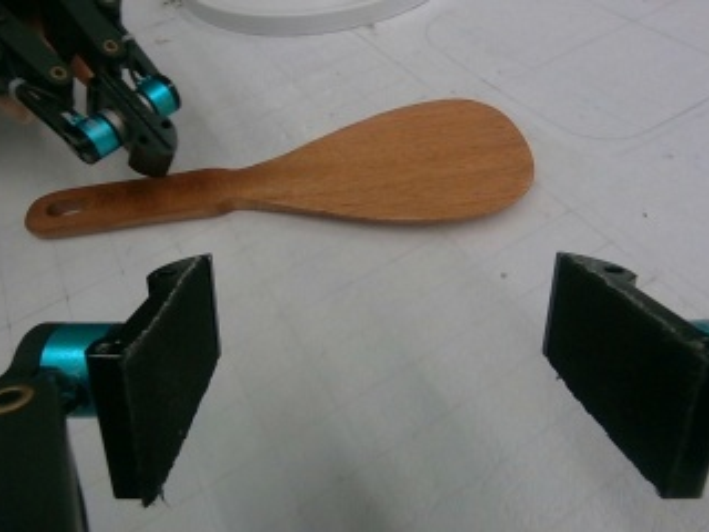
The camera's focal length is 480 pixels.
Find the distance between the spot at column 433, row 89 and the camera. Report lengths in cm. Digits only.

25.0

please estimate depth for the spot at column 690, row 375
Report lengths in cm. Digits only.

6.7

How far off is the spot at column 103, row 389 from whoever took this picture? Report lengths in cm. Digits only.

6.5

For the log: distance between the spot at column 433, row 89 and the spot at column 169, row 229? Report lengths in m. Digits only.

0.149

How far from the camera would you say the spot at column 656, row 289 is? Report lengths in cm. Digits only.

17.1

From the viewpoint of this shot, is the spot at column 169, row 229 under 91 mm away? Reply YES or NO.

NO

